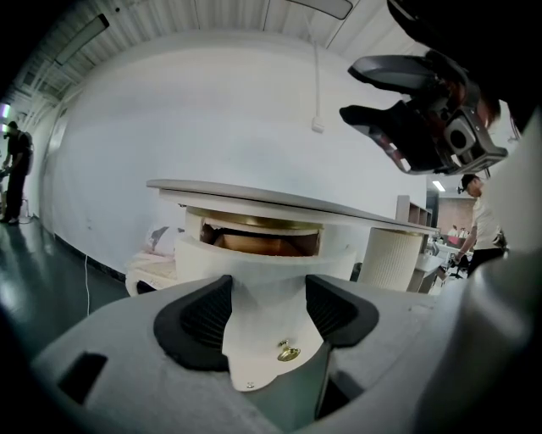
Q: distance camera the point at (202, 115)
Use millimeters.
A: 621 millimeters
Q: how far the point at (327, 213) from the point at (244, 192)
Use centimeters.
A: 10.0 centimeters
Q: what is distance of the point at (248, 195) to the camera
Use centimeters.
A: 11.1 centimeters
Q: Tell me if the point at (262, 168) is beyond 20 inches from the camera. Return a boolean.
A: true
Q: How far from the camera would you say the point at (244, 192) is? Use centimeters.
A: 10.9 centimeters
